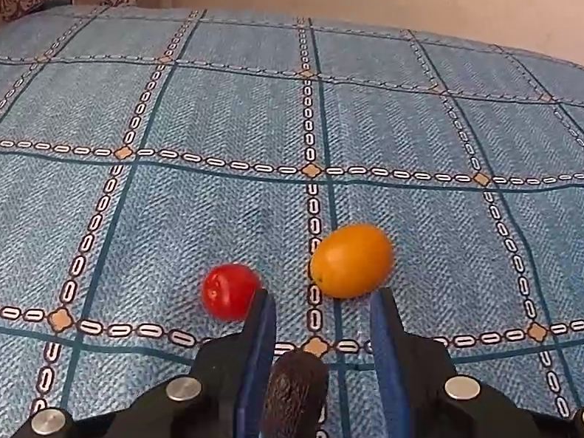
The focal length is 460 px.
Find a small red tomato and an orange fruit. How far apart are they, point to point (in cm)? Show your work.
Small red tomato: at (229, 292), depth: about 20.2 cm
Orange fruit: at (351, 261), depth: about 21.9 cm
Offset across the image: about 5.8 cm
Depth offset = 21.9 - 20.2 = 1.7 cm
Distance = sqrt(offset across the image^2 + depth offset^2) = sqrt(5.8^2 + 1.7^2) = 6.0 cm
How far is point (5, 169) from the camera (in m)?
0.251
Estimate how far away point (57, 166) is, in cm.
26.5
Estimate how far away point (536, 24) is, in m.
1.105
